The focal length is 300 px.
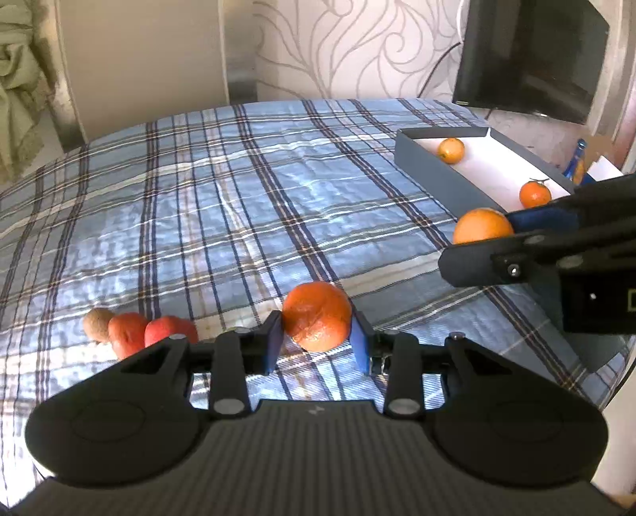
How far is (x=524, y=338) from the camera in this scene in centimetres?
15.9

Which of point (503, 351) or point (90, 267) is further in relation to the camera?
point (90, 267)

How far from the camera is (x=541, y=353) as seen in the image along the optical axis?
14.9 cm

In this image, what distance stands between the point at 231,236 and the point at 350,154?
0.178m

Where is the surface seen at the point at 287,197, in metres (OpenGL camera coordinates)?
(-0.027, 0.048, -0.269)

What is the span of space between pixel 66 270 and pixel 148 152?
190 mm

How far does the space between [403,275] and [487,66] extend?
26.09 inches

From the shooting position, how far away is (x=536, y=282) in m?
0.081

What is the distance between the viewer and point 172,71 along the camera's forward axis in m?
0.387

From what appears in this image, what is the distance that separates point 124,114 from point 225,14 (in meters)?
0.242

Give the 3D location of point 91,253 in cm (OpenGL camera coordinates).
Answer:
(-20.7, -0.3, -21.4)

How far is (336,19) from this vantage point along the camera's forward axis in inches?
17.78

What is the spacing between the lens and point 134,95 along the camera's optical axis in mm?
386

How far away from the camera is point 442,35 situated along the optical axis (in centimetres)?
52.7

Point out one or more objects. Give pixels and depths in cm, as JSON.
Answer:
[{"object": "tangerine", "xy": [317, 316], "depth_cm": 13.7}]

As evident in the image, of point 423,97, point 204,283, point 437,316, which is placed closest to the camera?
point 437,316

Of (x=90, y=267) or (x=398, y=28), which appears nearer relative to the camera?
(x=90, y=267)

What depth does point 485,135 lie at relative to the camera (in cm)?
34.9
